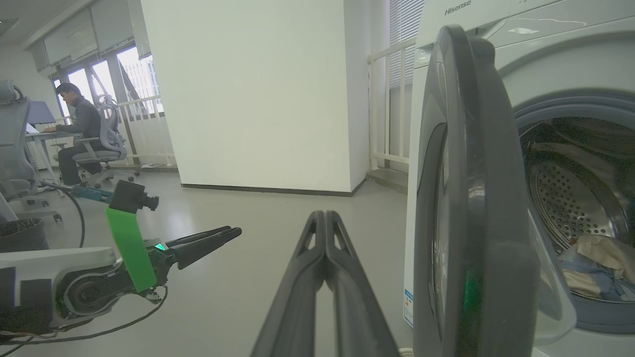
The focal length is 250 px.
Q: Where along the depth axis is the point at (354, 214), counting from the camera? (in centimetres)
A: The camera is 149.8 cm from the point at (354, 214).
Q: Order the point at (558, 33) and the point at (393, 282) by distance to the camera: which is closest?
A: That's the point at (558, 33).
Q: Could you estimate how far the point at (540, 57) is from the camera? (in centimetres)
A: 28.0 cm or so.
